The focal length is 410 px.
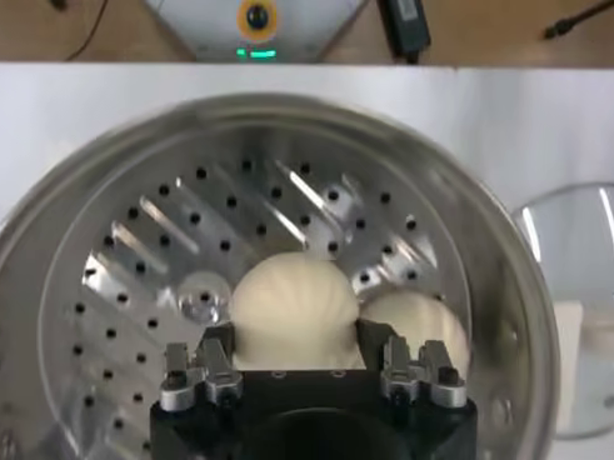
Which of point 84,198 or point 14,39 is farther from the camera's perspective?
point 14,39

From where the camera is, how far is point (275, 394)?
0.500 ft

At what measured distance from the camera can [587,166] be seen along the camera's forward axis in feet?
1.470

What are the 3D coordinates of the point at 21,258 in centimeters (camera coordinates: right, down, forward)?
(-14.7, 1.4, 20.1)

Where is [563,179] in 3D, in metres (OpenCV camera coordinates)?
(0.267, -0.053, 0.447)

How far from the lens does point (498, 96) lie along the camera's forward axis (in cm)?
42.7

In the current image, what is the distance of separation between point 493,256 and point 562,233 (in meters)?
0.280

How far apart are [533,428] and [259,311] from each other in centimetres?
15.7

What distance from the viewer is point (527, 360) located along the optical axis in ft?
0.741

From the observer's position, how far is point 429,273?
0.276 m

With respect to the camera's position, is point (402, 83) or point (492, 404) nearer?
point (492, 404)

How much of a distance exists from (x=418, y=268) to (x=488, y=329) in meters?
0.055

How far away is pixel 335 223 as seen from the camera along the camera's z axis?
0.260 meters

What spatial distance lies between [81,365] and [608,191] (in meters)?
0.517

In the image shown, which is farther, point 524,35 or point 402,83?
point 524,35

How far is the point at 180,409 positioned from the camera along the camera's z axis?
138mm

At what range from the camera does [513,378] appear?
23.9cm

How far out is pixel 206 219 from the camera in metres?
0.248

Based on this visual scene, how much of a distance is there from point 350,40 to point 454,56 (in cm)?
29.4

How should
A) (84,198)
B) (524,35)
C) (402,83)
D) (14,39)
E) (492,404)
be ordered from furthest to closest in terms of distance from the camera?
(524,35), (14,39), (402,83), (492,404), (84,198)

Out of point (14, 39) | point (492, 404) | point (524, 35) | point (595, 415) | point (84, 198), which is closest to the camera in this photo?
point (84, 198)

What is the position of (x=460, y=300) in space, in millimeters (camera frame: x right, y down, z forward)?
(99, 46, 273)

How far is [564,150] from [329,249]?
324mm
